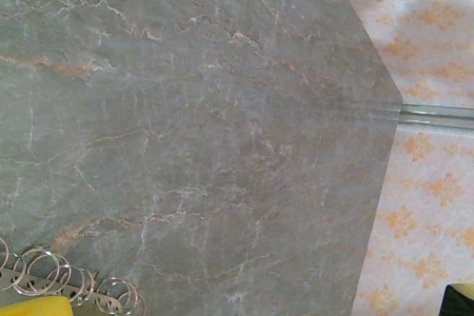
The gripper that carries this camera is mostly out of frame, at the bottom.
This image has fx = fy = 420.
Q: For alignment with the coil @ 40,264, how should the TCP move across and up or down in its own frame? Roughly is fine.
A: Left by 12 cm; down by 9 cm.
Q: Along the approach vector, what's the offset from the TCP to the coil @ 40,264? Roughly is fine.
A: 11 cm.
